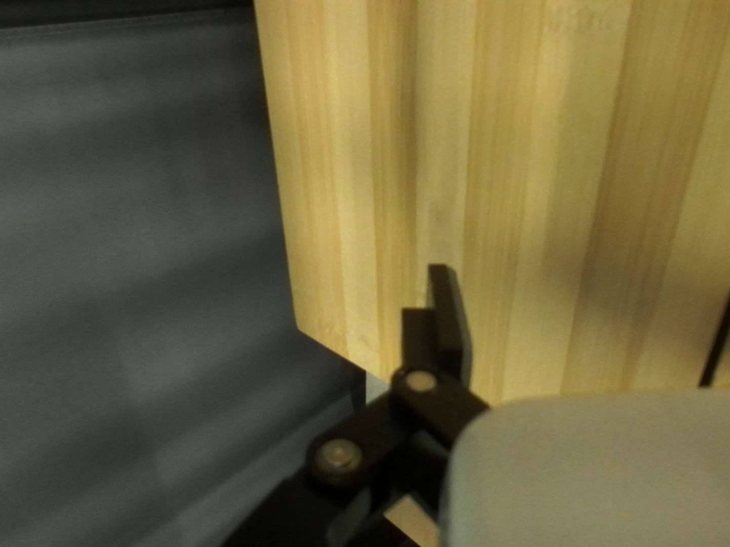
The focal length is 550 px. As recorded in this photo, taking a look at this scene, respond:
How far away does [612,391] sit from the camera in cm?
17.1

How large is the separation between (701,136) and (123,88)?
0.373m

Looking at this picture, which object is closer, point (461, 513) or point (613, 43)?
point (461, 513)

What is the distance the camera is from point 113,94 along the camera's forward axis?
1.266ft

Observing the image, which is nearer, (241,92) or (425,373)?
(425,373)

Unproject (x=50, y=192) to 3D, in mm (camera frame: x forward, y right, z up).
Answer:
(381, -217, 56)

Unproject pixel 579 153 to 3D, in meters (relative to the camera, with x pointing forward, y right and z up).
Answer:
(0.153, 0.060, 0.034)

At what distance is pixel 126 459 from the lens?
51.0 cm

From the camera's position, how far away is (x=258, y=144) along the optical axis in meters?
0.487

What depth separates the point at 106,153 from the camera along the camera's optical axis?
0.397 metres

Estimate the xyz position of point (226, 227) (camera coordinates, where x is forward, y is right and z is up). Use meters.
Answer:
(0.493, -0.124, 0.041)

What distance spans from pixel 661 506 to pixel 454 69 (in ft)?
0.464

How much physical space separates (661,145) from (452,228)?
75mm

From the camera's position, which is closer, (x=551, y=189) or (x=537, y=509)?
(x=537, y=509)

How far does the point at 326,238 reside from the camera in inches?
9.95

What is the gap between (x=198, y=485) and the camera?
59.4cm

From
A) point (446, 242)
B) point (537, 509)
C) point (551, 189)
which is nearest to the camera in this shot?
point (537, 509)

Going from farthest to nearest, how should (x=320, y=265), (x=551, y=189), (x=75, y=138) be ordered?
1. (x=75, y=138)
2. (x=320, y=265)
3. (x=551, y=189)

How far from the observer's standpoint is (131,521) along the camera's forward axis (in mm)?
543

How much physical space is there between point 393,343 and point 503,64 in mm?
94

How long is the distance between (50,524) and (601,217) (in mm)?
526

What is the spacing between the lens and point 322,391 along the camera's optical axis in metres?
0.697

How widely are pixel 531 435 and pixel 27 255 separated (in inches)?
15.93
